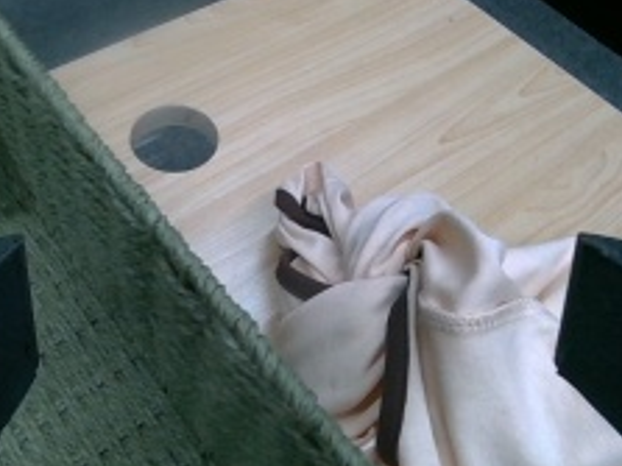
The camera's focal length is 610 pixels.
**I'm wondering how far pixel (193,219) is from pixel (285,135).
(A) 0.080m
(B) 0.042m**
A

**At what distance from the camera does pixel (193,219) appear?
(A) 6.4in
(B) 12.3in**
B

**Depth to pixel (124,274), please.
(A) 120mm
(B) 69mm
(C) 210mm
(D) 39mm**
C

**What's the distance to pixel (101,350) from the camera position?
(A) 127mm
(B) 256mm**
B

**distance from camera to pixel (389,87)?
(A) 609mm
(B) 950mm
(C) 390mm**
C

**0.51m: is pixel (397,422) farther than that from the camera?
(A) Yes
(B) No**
B

